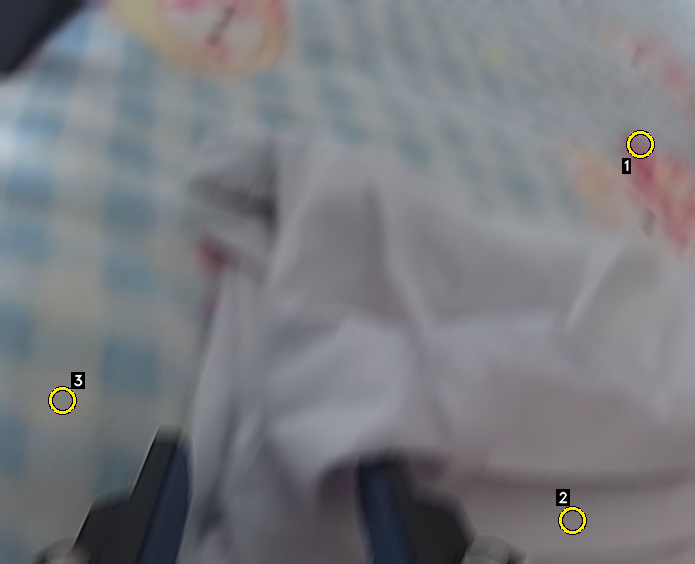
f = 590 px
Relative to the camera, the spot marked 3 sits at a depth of 123 millimetres.
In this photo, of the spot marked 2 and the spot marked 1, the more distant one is the spot marked 1.
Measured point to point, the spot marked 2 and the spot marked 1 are 369 millimetres apart.
